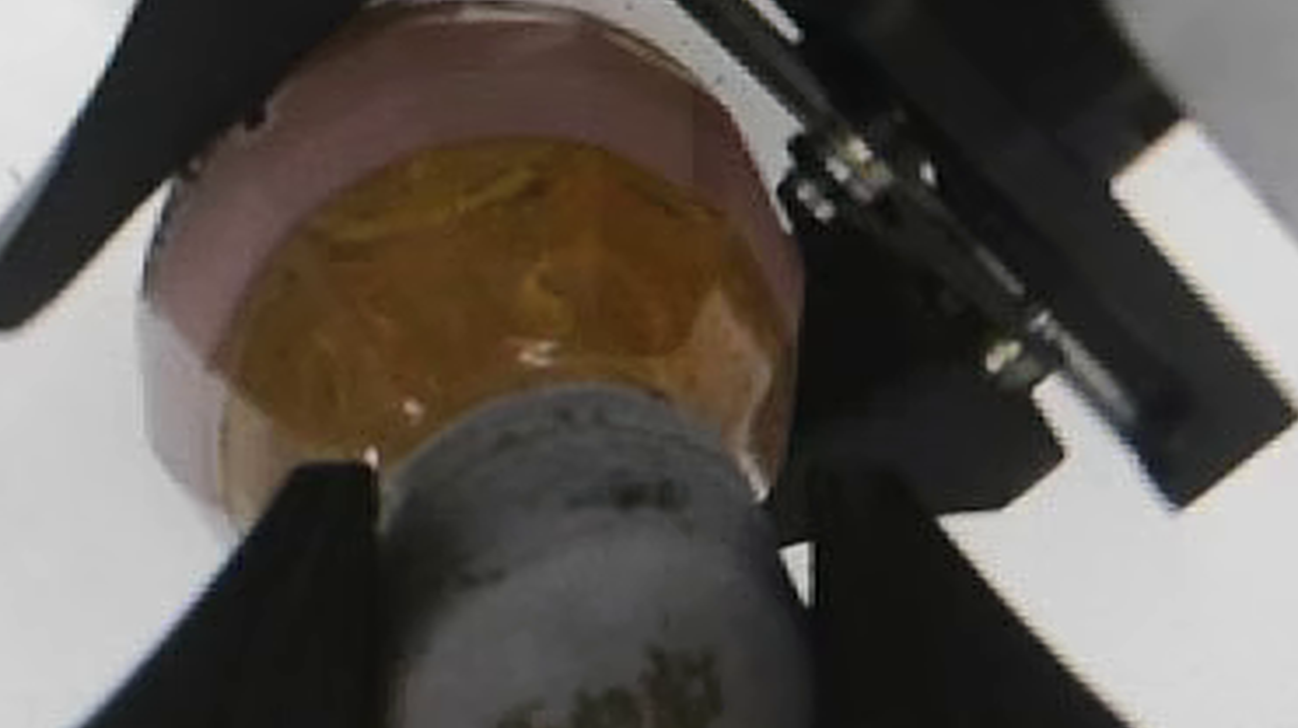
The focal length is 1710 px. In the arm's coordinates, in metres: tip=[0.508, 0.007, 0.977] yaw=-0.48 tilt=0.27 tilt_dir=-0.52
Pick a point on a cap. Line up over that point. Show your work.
Cap: pixel (593, 687)
Spot straight below the gripper: (600, 614)
Gap right in the picture ≈ -0.005 m
Gap up in the picture ≈ 0.007 m (as if seen from straight overhead; perspective puts the point's pixel below the landing spot)
Picture right, in the arm's axes = (cos(yaw), sin(yaw)) = (cos(-0.48), sin(-0.48)) = (0.887, -0.462)
Picture up, in the arm's axes = (-sin(yaw), cos(yaw)) = (0.462, 0.887)
Move = gap right * picture right + gap up * picture up = -0.005 * (0.887, -0.462) + 0.007 * (0.462, 0.887) = (-0.001, 0.009) m
New position = tip + move = (0.508, 0.007) + (-0.001, 0.009) = (0.507, 0.016) m
Length of the move = sqrt((-0.001)^2 + 0.009^2) = 0.009 m
Already lined up (within 0.02 m)? 0.009 < 0.02, so yes
